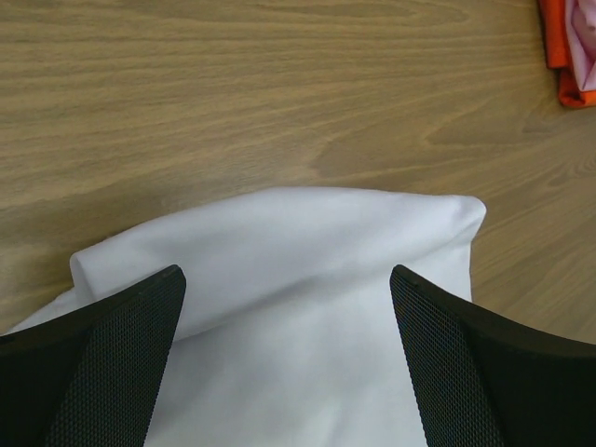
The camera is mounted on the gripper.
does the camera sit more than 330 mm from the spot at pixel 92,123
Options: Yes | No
No
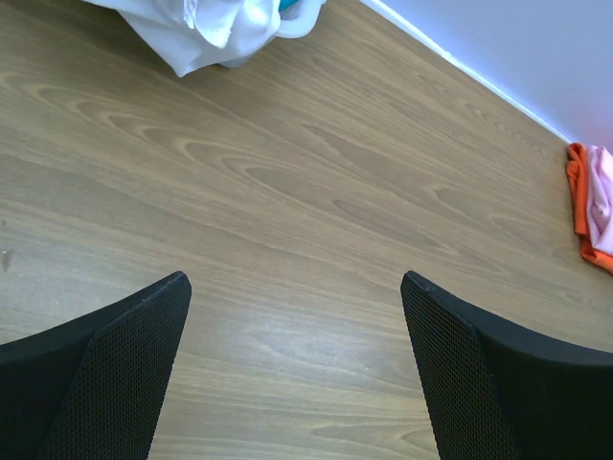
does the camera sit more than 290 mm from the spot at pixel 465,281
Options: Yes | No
Yes
